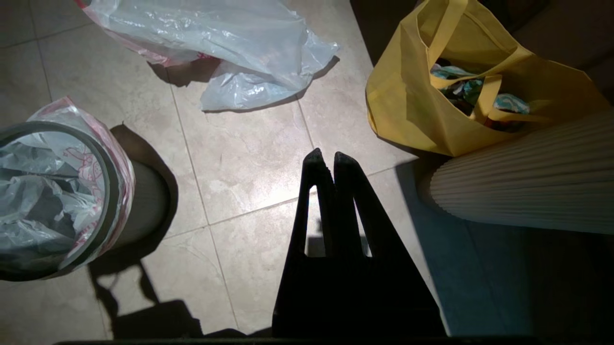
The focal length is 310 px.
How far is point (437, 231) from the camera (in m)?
0.755
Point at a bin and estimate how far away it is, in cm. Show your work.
Position in the image: (109, 182)
Opposite edges: (30, 118), (95, 257)
Span in pixels = √((95 − 30)² + (257 − 118)²) = 153 px
Real span ≈ 24.9 cm
Distance from the camera = focal length × real span ÷ span in pixels = 310 × 24.9 ÷ 153 = 50.5 cm
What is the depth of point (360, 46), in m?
0.797
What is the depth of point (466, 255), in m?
0.747
